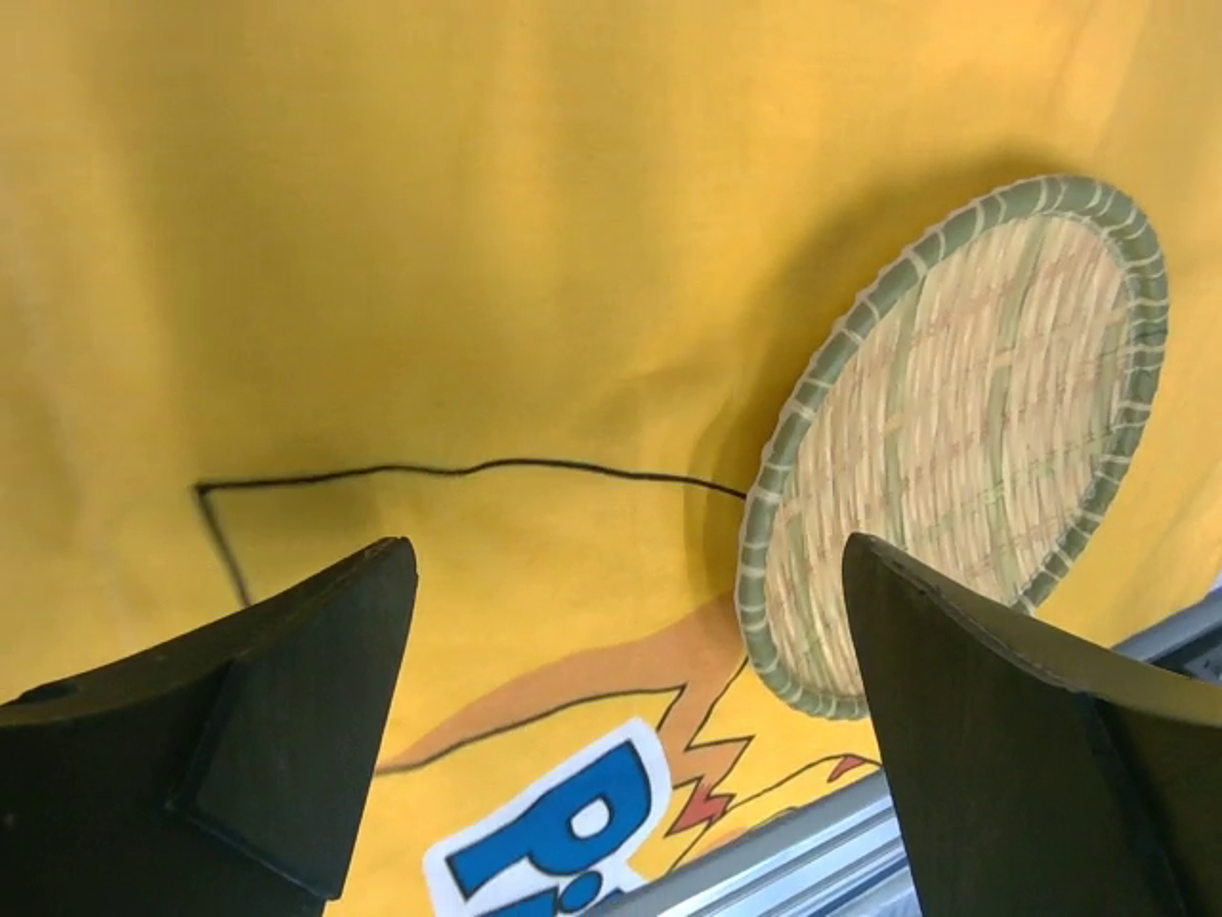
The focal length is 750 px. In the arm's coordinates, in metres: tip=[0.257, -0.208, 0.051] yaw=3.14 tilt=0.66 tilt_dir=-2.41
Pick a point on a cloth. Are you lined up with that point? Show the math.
Cloth: at (316, 237)
Where the gripper would land if lowered vertically: (554, 487)
Offset right in the image ≈ -0.043 m
Offset up in the image ≈ 0.062 m
Image right, in the arm's axes = (cos(yaw), sin(yaw)) = (cos(3.14), sin(3.14)) = (-1.000, 0.002)
Image up, in the arm's axes = (-sin(yaw), cos(yaw)) = (-0.002, -1.000)
Move = offset right × image right + offset up × image up = -0.043 × (-1.000, 0.002) + 0.062 × (-0.002, -1.000) = (0.043, -0.062) m
Goal = tip + move = (0.257, -0.208) + (0.043, -0.062) = (0.300, -0.270) m
Length of the move = √(0.043² + (-0.062)²) = 0.075 m
Lined up (within 0.02 m)? 0.075 ≥ 0.02, so no
